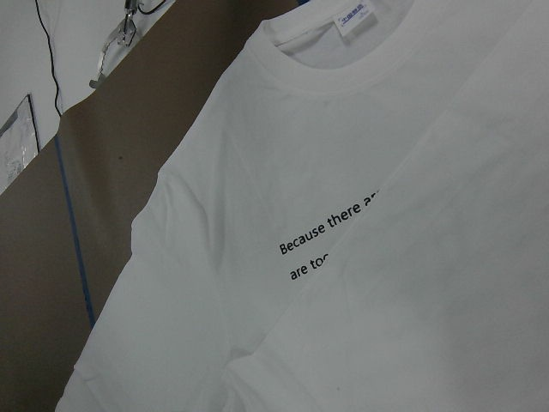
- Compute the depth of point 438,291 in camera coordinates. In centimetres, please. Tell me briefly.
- Its depth is about 26 centimeters.
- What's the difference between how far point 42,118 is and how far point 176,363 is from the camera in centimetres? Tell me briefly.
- 42 centimeters more distance.
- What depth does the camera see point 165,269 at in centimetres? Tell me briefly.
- Looks like 42 centimeters.
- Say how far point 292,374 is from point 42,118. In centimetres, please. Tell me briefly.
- Best guess: 77 centimeters.
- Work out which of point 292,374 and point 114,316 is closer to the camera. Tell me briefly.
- Point 292,374 is nearer.
